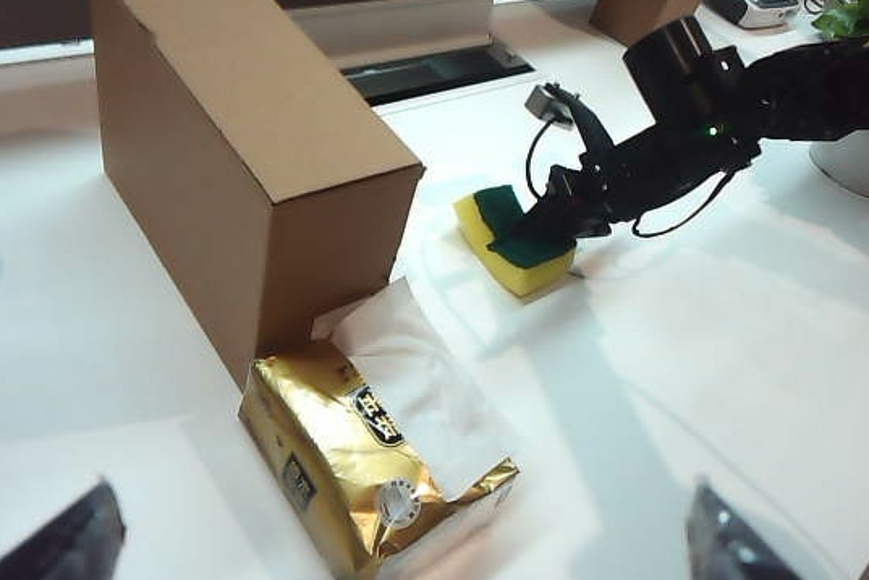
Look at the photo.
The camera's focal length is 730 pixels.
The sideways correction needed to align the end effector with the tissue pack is 4.6 centimeters left.
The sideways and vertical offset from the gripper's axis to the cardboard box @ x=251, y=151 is 10.4 centimeters left and 6.9 centimeters down.
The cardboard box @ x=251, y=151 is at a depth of 36.5 centimeters.
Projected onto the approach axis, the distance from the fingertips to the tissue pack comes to 20.7 centimeters.
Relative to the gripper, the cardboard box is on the left.
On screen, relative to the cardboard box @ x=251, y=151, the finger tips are lower.
